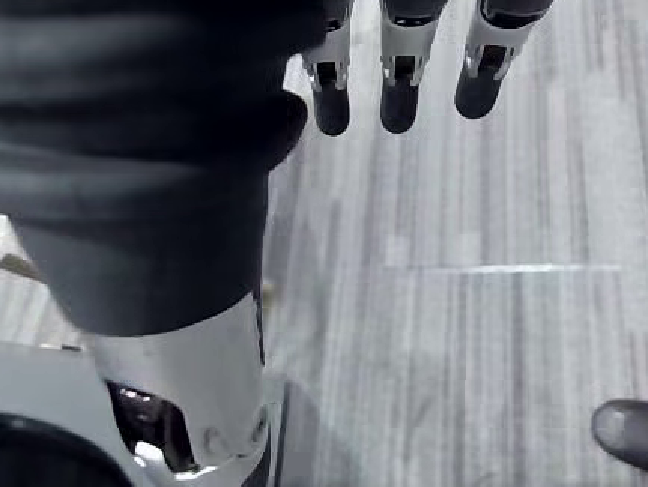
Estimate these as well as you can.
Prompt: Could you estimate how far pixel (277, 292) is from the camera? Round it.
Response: About 83 centimeters from the camera.

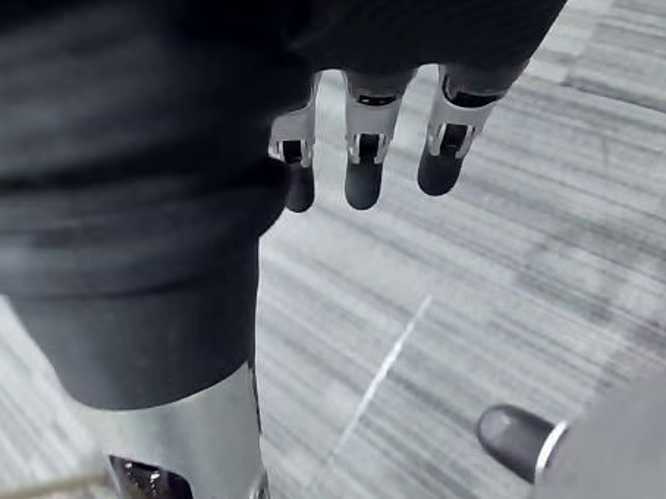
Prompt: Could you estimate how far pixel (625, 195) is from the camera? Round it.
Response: About 56 centimeters from the camera.

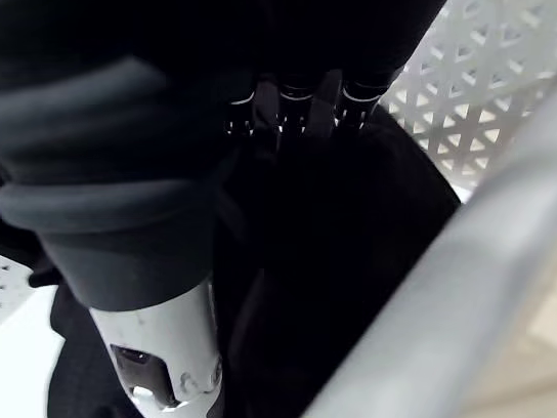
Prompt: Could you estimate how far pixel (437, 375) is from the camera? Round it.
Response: About 9 centimeters from the camera.

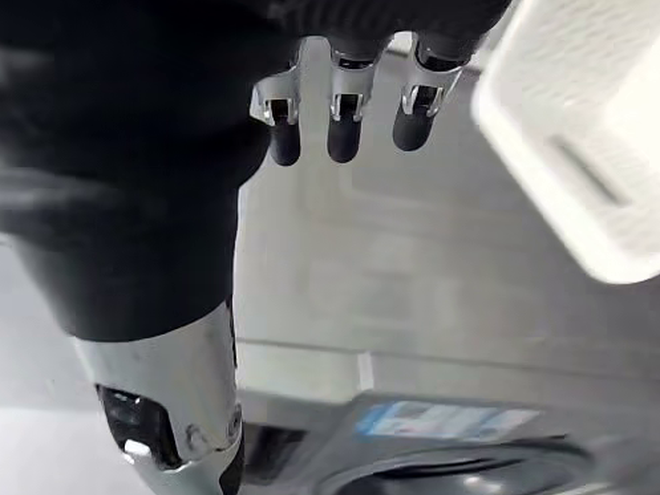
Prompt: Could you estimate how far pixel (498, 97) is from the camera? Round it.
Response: About 42 centimeters from the camera.

